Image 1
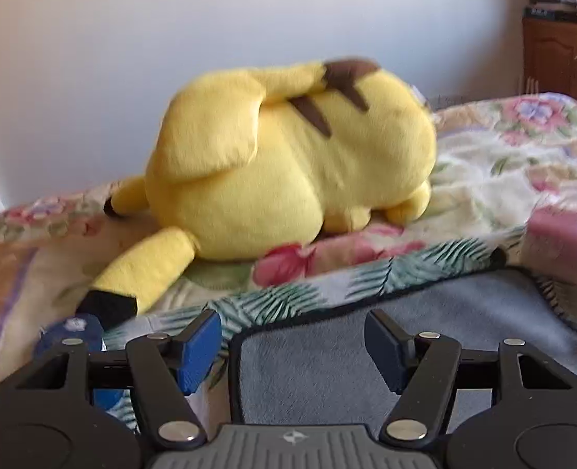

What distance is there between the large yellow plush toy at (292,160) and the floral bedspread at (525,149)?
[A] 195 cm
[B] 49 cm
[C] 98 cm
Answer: B
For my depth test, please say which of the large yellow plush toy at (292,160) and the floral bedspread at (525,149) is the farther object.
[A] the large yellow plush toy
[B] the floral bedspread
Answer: B
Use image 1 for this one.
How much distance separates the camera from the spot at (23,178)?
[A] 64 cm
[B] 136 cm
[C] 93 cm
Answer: B
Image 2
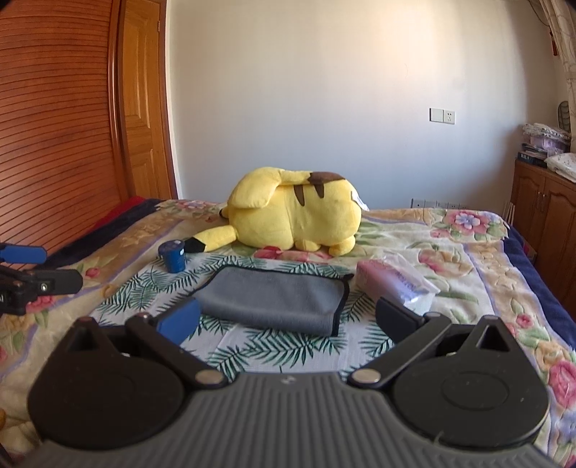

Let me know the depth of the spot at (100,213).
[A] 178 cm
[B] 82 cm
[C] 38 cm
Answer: B
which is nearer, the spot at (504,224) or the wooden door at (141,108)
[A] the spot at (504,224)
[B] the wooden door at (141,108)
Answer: A
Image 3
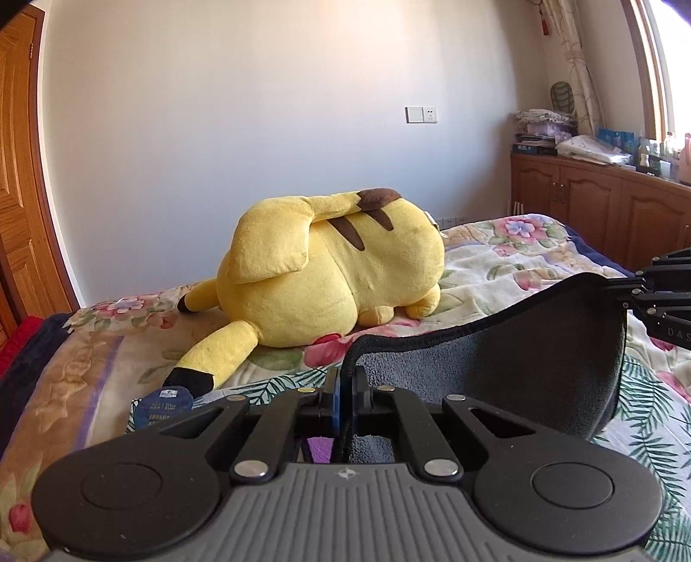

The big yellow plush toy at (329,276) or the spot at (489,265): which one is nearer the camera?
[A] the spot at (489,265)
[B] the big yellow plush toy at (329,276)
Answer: B
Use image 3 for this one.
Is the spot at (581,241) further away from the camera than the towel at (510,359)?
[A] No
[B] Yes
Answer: B
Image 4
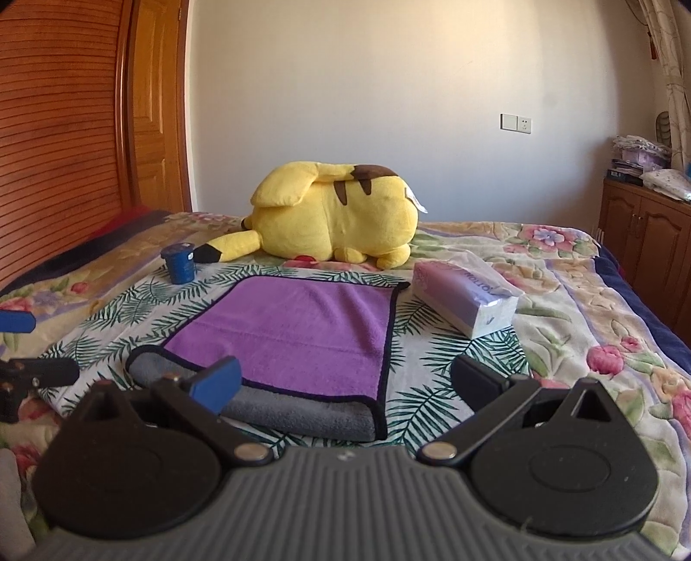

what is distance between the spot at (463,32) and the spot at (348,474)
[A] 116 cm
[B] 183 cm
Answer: B
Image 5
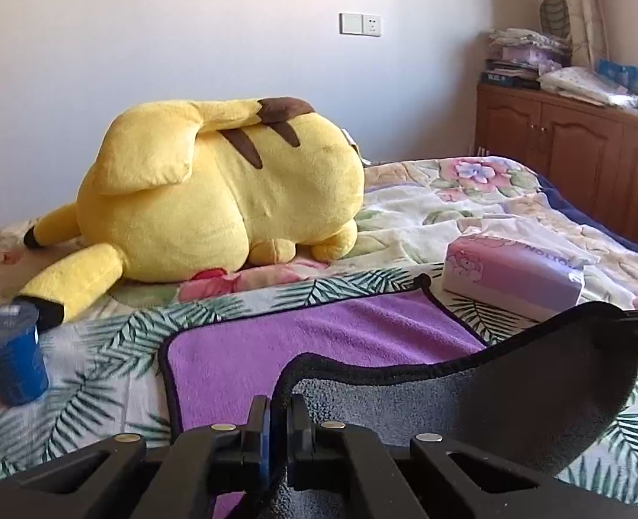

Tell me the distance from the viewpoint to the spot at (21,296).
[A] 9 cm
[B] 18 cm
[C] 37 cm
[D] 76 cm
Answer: C
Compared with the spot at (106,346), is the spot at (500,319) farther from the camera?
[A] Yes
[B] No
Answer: A
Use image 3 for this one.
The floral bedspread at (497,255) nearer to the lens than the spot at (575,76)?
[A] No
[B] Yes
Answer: B
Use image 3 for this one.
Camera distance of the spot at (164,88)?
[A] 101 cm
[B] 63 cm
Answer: A
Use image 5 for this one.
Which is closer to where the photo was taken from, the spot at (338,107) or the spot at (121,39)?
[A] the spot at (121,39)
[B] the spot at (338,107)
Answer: A
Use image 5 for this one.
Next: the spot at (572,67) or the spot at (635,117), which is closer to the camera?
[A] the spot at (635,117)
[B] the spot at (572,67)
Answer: A
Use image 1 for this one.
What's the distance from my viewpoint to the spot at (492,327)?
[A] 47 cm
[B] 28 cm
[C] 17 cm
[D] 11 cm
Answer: B
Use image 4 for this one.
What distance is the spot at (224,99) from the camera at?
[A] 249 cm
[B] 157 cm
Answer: B
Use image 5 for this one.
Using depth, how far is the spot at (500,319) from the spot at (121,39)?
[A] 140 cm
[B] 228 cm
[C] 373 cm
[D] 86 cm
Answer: A
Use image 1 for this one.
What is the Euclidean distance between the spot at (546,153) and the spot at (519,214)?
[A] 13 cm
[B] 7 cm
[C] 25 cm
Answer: C
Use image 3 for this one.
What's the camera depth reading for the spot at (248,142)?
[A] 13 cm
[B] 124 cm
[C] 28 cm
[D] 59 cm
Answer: B
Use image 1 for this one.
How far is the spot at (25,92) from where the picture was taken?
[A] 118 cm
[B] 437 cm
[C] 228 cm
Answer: A
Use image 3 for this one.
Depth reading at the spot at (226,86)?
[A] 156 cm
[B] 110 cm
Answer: B
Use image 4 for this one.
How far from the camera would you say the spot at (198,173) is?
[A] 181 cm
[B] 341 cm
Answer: A
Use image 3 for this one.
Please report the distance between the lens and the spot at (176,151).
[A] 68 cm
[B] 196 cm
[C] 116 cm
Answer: C
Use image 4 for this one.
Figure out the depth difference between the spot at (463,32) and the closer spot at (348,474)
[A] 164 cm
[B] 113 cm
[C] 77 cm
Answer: B
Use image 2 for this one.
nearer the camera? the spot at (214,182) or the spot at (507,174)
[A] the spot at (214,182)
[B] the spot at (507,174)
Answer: B
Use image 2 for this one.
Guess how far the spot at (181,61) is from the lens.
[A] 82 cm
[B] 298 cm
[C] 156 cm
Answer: C
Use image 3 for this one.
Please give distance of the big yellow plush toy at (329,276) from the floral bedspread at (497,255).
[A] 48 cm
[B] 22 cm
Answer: A
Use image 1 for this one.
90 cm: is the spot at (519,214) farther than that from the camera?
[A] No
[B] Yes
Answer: A
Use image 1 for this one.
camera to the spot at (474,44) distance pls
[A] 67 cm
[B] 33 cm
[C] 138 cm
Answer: C
